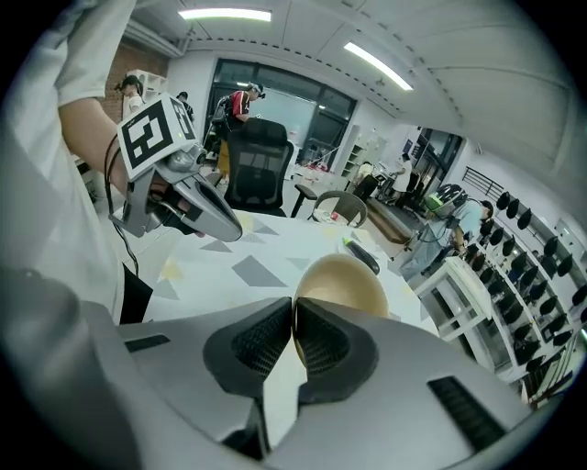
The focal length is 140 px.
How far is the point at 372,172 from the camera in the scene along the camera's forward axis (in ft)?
9.017

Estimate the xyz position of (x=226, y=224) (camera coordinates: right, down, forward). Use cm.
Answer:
(-8.5, -0.7, 16.0)

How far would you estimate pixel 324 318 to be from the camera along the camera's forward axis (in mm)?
74

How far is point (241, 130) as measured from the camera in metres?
0.838

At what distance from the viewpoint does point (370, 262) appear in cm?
38.8

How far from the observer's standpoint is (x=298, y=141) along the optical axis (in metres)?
3.236

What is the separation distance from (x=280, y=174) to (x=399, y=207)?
14.449 ft

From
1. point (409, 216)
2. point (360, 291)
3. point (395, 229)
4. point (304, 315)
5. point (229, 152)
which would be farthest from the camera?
point (409, 216)

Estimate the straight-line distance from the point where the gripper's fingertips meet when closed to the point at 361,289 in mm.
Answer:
88

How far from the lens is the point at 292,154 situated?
3.426 feet

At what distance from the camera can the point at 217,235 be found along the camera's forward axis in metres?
0.162

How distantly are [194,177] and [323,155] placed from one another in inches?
159.06

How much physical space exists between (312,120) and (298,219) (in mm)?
3709

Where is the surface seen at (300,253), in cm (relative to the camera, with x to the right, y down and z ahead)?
(1.4, 6.7, 38.6)

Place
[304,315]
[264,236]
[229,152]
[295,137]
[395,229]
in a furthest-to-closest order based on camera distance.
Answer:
[295,137] > [395,229] > [229,152] > [264,236] > [304,315]

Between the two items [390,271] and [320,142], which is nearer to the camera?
[390,271]

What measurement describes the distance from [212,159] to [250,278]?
12.159 feet

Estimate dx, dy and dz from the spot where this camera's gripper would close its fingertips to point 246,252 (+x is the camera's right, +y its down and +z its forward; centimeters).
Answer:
(-11.5, 0.4, 22.3)

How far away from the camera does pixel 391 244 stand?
2.267 metres

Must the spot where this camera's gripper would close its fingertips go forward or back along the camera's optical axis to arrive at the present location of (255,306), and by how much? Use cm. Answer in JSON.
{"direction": "back", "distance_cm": 2.0}

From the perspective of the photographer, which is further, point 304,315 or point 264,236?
point 264,236

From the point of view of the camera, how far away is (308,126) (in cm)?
305.3

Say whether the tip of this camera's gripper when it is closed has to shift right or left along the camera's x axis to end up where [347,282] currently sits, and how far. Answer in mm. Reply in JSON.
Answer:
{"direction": "right", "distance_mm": 63}

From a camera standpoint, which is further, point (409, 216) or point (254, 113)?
point (409, 216)

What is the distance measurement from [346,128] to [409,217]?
3.104m

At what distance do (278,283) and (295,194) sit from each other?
2.616 meters

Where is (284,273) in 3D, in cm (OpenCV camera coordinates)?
(-2.5, 10.2, 31.9)
